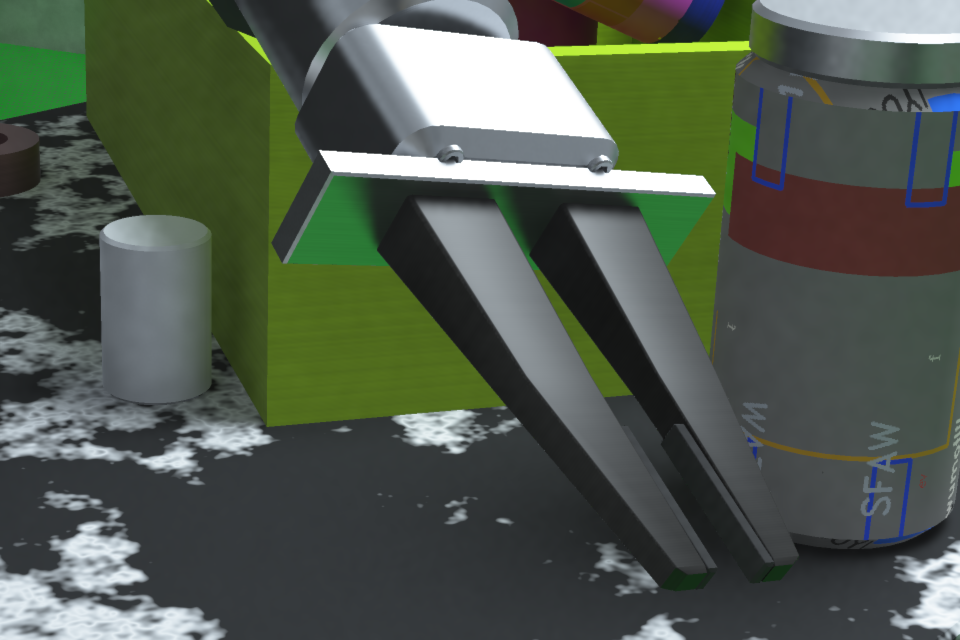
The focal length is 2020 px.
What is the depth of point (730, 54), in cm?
66.4
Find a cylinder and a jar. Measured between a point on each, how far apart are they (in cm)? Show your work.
Cylinder: at (156, 309), depth ≈ 65.6 cm
Jar: at (846, 265), depth ≈ 55.7 cm
Gap in the image plane ≈ 20.6 cm
Depth gap = 65.6 - 55.7 = 9.9 cm
Straight-line distance = √(gap in the image plane² + depth gap²) = √(20.6² + 9.9²) = 22.9 cm
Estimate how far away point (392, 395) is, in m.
0.668
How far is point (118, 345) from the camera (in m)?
0.664
